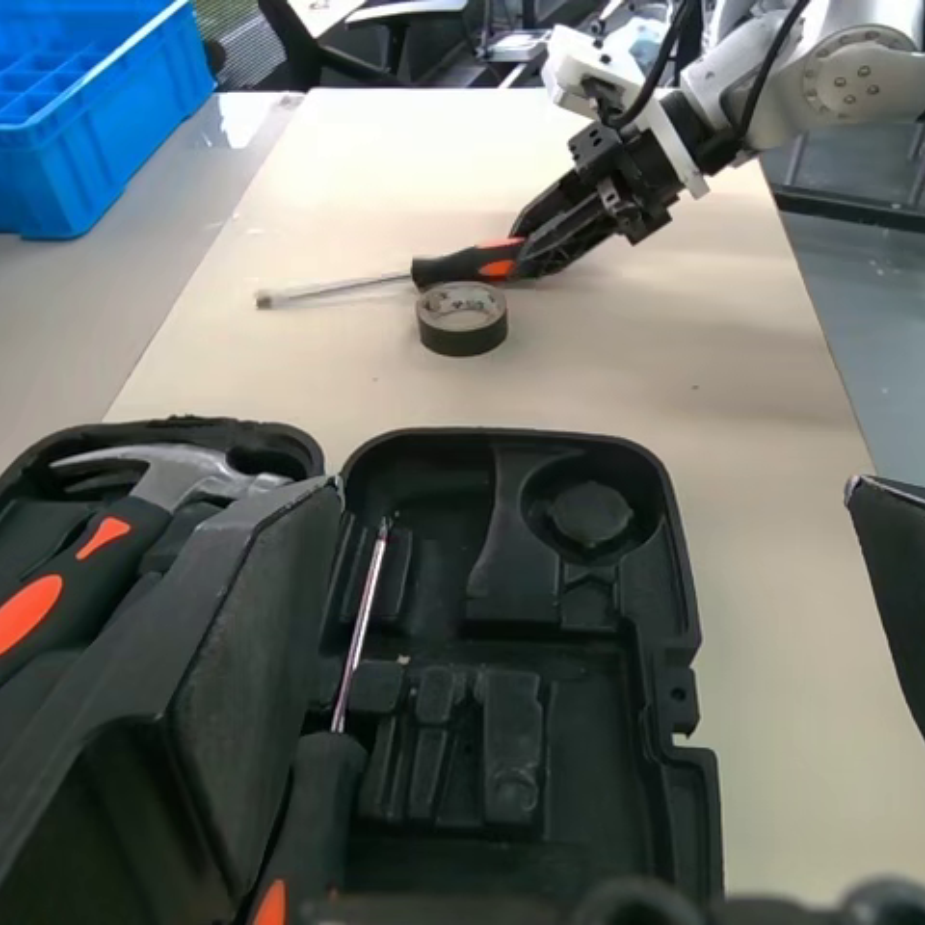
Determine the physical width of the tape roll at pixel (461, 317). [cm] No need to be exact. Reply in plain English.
Edge to edge, the tape roll at pixel (461, 317) spans 5 centimeters.
